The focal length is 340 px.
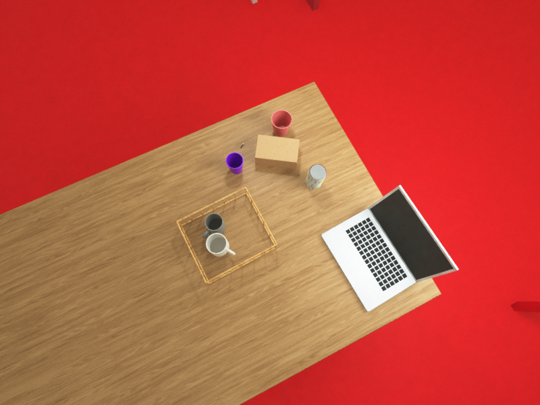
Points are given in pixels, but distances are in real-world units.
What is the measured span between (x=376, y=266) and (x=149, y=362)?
0.894 metres

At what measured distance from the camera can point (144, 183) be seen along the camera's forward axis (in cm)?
138.4

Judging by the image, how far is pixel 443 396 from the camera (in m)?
1.850

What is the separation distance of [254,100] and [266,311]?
1515 millimetres

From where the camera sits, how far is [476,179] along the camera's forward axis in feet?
7.179

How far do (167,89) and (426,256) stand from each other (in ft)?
6.320

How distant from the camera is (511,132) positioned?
89.83 inches

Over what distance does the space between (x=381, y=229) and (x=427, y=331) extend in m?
0.977

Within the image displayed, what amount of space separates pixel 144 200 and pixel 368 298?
944mm

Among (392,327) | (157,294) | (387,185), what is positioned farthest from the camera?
(387,185)

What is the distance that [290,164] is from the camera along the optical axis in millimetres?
1373

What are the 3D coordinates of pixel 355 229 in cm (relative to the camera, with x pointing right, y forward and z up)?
(33.4, 133.8, -10.4)

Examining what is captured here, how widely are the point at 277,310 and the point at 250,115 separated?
81.1 cm

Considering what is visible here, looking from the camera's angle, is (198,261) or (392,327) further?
(392,327)

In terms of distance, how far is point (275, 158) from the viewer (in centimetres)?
135.0

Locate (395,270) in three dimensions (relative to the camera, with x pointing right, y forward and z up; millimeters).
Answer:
(475, 1298, -257)

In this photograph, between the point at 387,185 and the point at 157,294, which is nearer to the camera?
the point at 157,294

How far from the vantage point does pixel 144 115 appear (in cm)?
226.4

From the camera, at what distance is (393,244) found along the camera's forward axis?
1312 mm

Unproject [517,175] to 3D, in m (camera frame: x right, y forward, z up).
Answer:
(1.591, 2.201, 0.176)

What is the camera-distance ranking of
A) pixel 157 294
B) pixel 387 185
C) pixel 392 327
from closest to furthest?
pixel 157 294 → pixel 392 327 → pixel 387 185

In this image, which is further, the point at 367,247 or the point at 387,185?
the point at 387,185

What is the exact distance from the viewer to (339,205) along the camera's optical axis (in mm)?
1376
